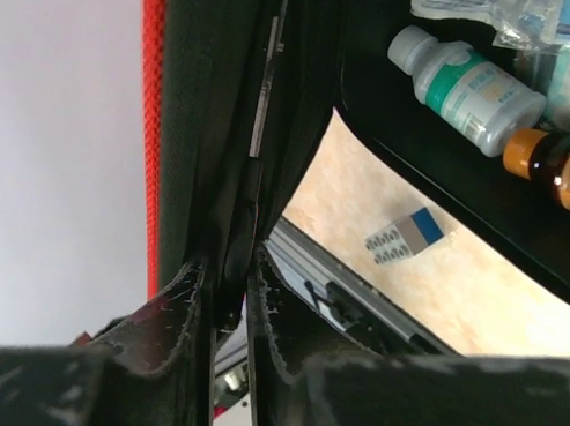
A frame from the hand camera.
Need depth of the white bottle seen at (466, 90) from the camera. (in centimeters)
Answer: roughly 29.8 cm
Let's figure out how wide the white bottle seen at (466, 90) is. (in centimeters)
Answer: roughly 4.3 cm
